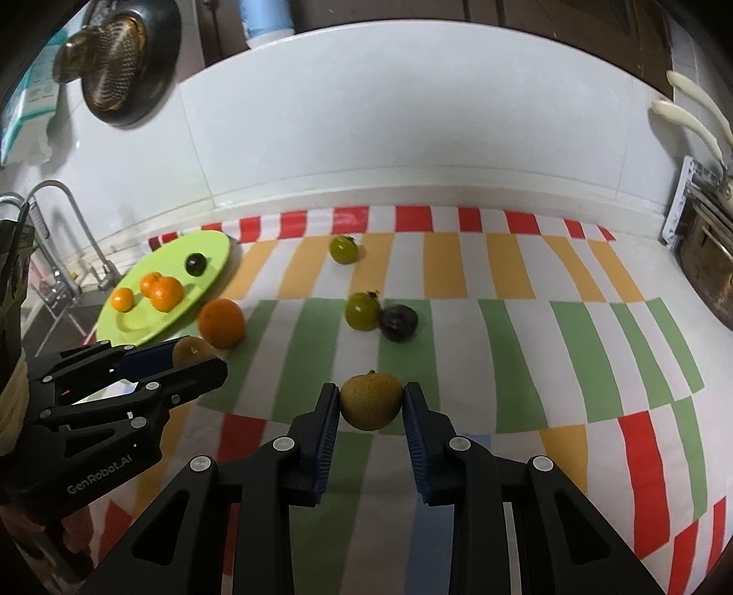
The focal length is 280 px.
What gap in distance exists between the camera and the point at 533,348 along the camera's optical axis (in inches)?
7.16

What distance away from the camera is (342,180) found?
31.3 centimetres

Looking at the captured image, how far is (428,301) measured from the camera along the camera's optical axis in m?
0.227

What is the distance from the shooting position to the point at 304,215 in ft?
1.080

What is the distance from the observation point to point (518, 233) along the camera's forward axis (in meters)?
0.283

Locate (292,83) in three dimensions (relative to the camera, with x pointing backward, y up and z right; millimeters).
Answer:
(-225, 256, -88)

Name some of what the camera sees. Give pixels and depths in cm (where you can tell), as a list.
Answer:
- strainer (114, 60)
- similar brown-yellow fruit (370, 401): 10.8 cm

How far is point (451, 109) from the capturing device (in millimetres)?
239

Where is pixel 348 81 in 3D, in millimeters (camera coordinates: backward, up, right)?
(-224, 250, -24)

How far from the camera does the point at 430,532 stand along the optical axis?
0.110 m

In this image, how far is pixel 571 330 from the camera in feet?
0.611

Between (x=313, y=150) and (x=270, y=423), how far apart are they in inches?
11.54

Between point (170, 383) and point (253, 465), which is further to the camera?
point (170, 383)

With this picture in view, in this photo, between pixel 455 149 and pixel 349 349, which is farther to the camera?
pixel 455 149

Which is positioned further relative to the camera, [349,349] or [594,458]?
[349,349]

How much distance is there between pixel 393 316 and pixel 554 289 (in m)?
0.158

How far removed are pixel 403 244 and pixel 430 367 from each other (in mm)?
149

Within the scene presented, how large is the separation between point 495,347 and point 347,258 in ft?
0.512
